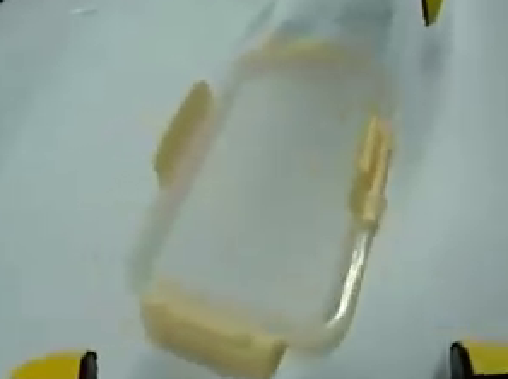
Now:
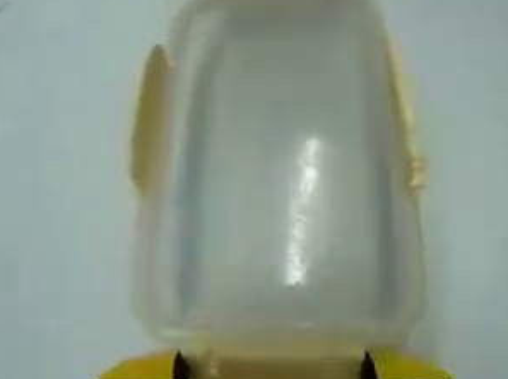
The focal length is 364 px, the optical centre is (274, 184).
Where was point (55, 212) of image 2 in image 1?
[77, 186]
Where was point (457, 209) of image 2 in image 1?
[477, 265]
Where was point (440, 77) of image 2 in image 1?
[482, 131]
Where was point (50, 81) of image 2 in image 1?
[114, 77]
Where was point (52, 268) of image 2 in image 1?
[55, 233]
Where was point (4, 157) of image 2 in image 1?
[52, 131]
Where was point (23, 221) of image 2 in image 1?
[47, 187]
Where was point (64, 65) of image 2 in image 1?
[130, 67]
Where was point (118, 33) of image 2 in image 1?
[186, 49]
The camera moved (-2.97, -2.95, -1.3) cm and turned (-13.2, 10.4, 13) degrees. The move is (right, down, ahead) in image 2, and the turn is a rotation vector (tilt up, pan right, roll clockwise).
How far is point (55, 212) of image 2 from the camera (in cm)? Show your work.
Same point in image 1: (77, 186)
Lens distortion: too large to triangulate
Estimated depth ≈ 20.1 cm
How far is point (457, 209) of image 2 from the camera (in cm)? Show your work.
Same point in image 1: (477, 265)
Lens distortion: too large to triangulate
Estimated depth ≈ 17.3 cm
